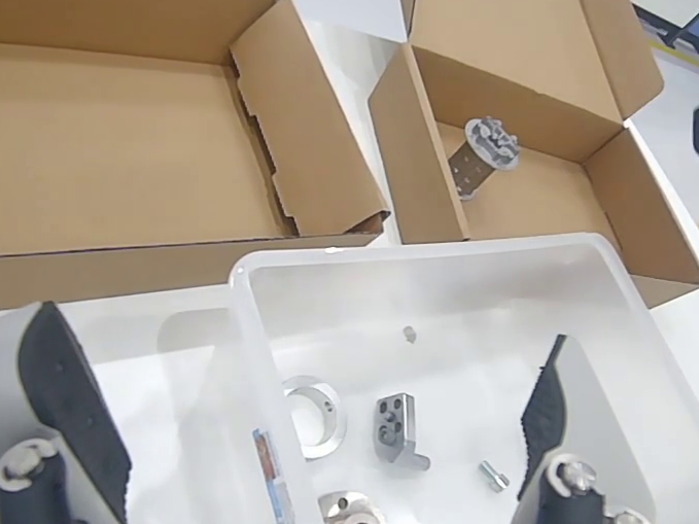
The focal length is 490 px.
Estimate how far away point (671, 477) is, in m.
0.324
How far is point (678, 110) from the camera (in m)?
2.655
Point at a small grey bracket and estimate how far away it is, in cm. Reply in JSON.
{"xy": [395, 411], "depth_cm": 31.5}
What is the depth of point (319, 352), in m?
0.331
